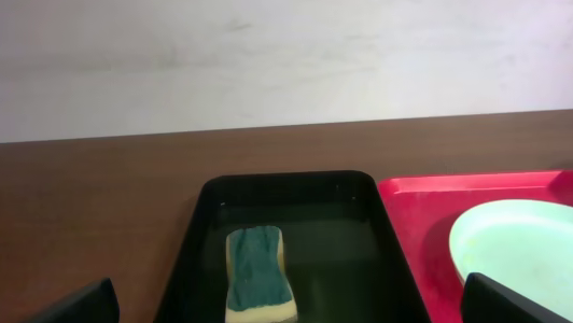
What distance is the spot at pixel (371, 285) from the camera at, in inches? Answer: 11.7 in
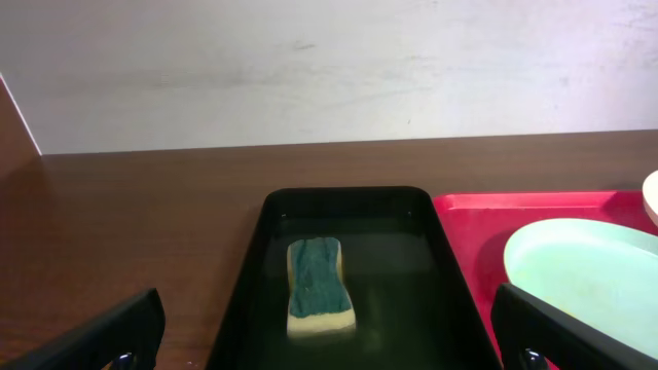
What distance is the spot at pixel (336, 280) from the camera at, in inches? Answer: 11.5 in
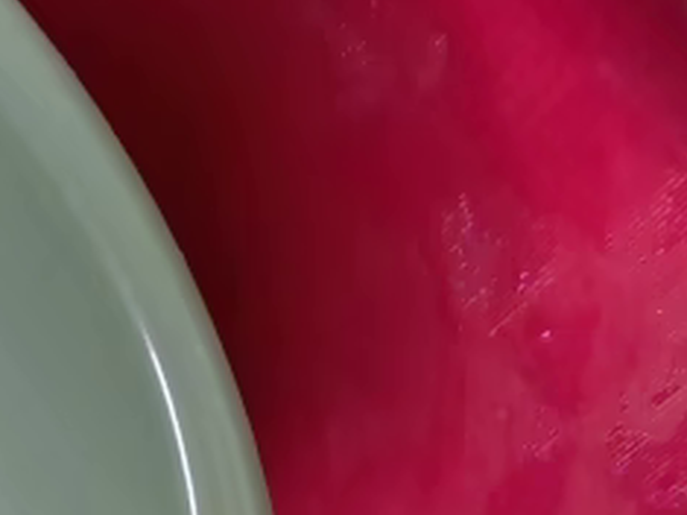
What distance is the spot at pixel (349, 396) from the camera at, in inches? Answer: 4.0 in
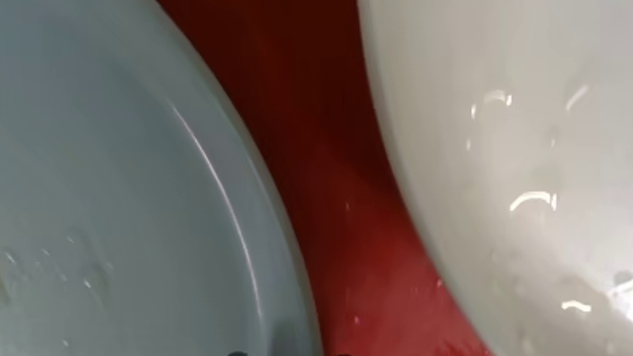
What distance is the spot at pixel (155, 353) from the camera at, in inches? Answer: 4.0 in
